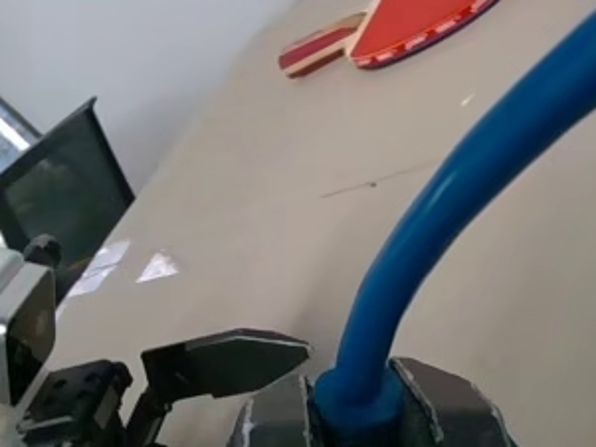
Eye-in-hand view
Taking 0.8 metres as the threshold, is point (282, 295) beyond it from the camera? No.
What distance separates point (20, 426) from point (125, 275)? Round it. Approximately 0.34 metres.
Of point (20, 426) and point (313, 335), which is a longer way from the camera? Point (313, 335).
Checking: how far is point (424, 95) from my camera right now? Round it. Approximately 0.46 metres.
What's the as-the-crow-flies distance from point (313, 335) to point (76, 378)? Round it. Approximately 0.11 metres.
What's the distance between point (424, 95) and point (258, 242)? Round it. Approximately 0.13 metres.
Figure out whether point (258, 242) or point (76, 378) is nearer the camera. Point (76, 378).
